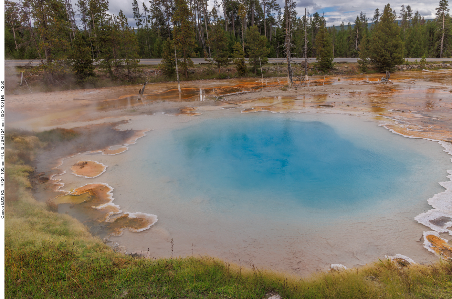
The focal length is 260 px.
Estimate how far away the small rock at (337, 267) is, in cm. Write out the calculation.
Edge pixels: (330, 267), (347, 268)
Physical size ≈ 26.5 cm
Apparent size = √((347 − 330)² + (268 − 267)²) = 17 px
Depth = focal length × physical size / apparent size = 260 × 26.5 / 17 = 405.3 cm
